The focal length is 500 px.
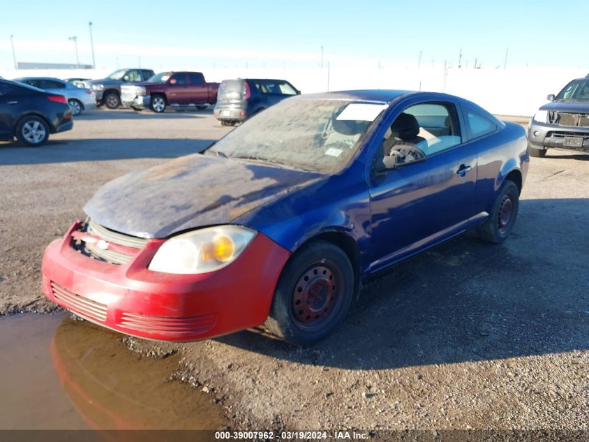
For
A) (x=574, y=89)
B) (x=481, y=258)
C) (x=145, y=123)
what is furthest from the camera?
(x=145, y=123)

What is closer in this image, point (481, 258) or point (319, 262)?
point (319, 262)

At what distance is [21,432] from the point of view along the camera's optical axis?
2.42 m

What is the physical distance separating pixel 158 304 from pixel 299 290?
32.9 inches

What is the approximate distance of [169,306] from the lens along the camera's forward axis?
2571 millimetres

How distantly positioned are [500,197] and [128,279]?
3.64m

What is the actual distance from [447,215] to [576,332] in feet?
4.11

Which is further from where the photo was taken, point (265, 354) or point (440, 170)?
point (440, 170)

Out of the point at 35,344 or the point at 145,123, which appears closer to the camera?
the point at 35,344

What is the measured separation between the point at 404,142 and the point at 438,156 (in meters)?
0.31

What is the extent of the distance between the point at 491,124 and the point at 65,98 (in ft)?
32.9

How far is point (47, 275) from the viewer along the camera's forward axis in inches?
122

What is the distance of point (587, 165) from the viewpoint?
9527 millimetres

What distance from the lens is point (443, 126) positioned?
4.36 metres

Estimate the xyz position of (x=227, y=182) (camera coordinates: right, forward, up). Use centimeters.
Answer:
(-43, 320, 25)

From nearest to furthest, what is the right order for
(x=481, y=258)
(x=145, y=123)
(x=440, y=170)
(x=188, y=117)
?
(x=440, y=170), (x=481, y=258), (x=145, y=123), (x=188, y=117)

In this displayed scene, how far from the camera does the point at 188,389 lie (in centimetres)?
274

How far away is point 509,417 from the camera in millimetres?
2503

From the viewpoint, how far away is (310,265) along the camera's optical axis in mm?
2986

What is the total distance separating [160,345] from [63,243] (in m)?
0.91

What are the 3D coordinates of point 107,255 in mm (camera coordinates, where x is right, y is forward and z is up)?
(-1096, 2905, -204)

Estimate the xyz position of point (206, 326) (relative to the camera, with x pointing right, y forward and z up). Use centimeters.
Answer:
(-47, 265, -56)

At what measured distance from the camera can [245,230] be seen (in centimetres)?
272
